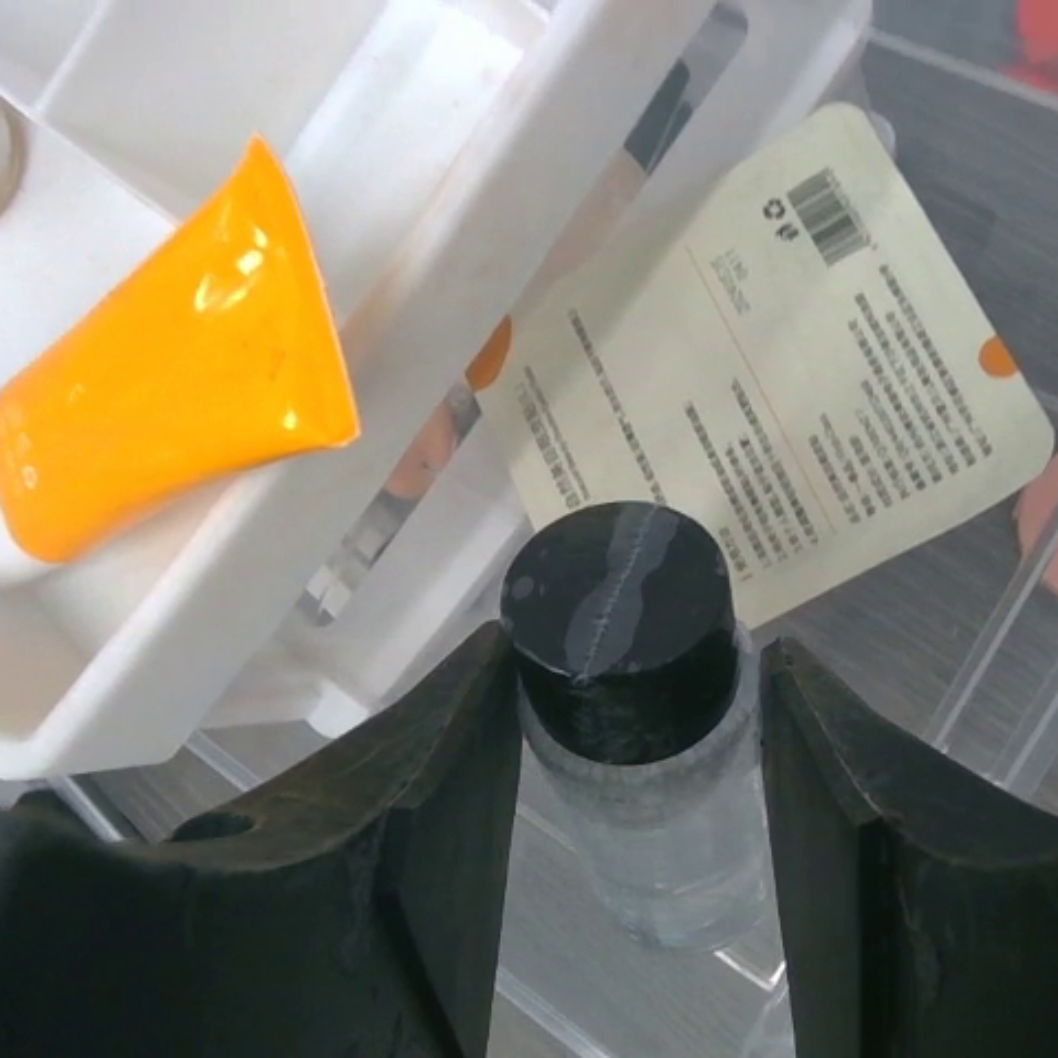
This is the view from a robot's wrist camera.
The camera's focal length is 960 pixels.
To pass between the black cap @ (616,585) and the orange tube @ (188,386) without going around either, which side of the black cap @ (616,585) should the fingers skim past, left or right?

left

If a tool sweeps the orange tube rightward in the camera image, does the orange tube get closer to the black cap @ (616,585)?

yes

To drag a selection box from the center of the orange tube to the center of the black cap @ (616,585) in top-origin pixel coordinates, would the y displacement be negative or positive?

positive

